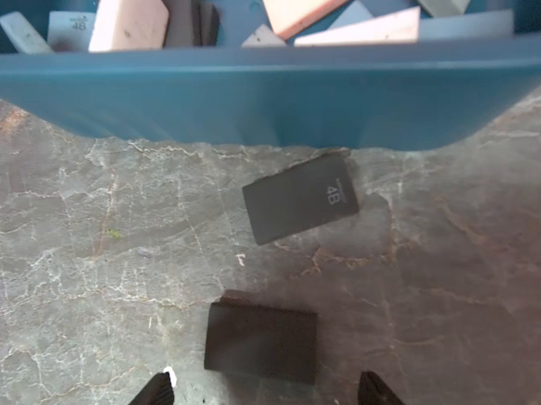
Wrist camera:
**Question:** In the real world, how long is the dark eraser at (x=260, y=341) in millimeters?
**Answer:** Approx. 44 mm.

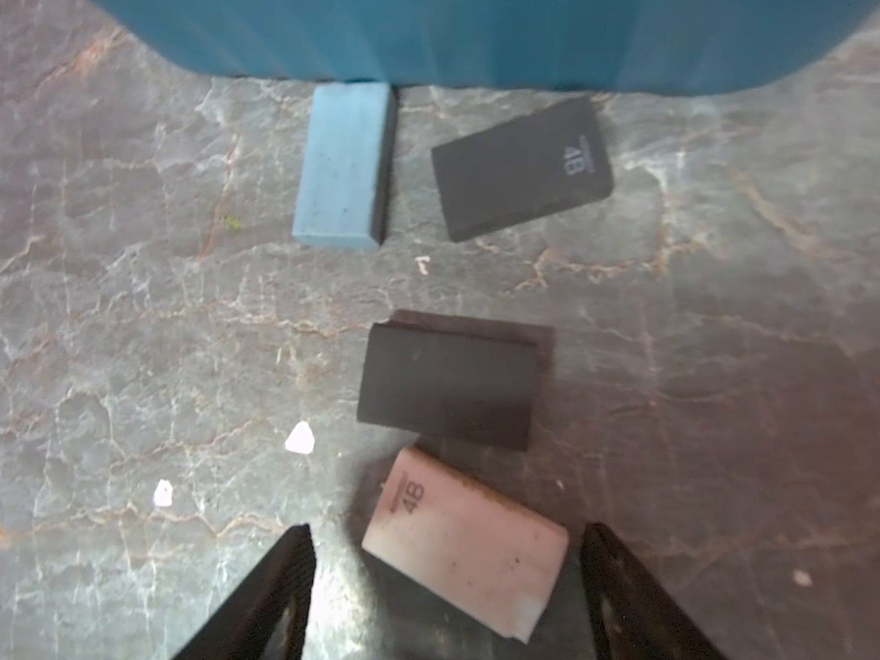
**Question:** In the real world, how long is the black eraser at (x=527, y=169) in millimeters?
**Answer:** Approx. 43 mm.

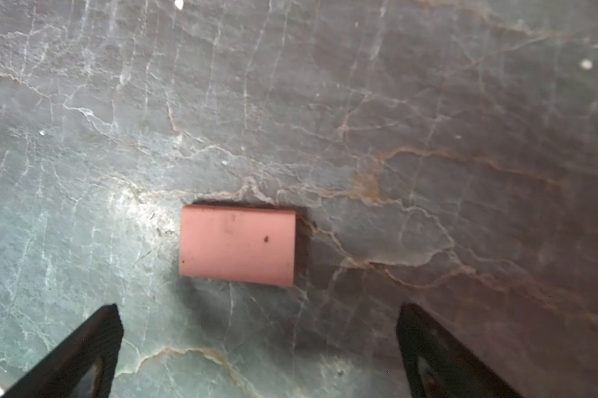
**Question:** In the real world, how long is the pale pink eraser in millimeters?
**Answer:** Approx. 43 mm.

